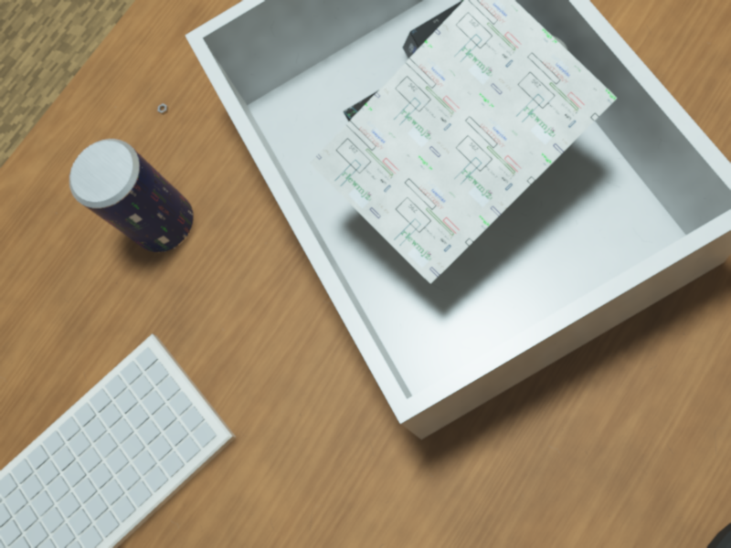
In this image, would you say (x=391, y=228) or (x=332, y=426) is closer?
(x=391, y=228)

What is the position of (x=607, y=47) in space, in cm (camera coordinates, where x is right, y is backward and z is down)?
(19.1, -58.0, -18.0)

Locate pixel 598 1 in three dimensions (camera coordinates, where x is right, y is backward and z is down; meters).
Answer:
(0.232, -0.728, -0.271)

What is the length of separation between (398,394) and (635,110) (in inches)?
11.87

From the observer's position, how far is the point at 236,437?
66.4cm

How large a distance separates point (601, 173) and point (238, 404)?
1.291 ft

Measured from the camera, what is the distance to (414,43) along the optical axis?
0.675 meters

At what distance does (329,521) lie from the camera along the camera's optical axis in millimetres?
625

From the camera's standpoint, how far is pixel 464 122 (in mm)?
583

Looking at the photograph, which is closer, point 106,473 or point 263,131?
point 106,473

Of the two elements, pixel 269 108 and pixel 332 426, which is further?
pixel 269 108

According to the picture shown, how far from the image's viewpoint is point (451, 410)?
581mm

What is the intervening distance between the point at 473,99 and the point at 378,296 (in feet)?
0.653

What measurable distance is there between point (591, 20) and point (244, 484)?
1.603 feet

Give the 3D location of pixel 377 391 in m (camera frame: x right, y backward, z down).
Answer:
(0.011, -0.651, 0.104)

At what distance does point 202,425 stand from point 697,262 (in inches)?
17.16

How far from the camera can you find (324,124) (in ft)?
2.438

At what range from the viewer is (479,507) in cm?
60.5

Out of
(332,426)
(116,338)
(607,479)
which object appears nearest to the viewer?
(607,479)

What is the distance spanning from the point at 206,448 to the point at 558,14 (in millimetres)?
489

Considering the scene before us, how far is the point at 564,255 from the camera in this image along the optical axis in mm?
653

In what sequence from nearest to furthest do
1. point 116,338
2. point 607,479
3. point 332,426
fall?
point 607,479 < point 332,426 < point 116,338

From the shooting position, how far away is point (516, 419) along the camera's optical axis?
0.621m
